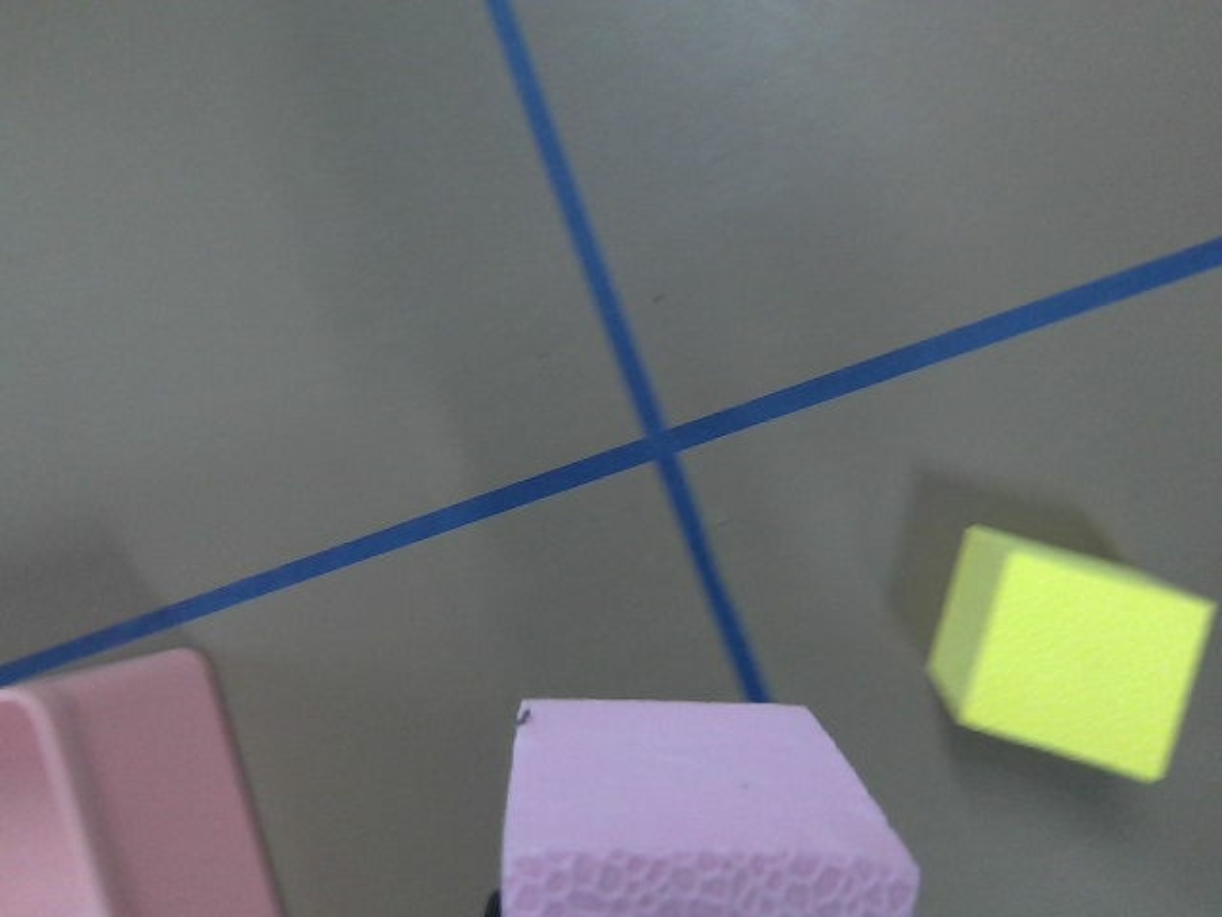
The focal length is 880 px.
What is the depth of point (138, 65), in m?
0.401
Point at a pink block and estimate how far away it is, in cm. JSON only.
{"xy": [652, 807], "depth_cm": 11.9}
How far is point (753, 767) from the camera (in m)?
0.132
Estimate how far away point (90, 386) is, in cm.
41.6
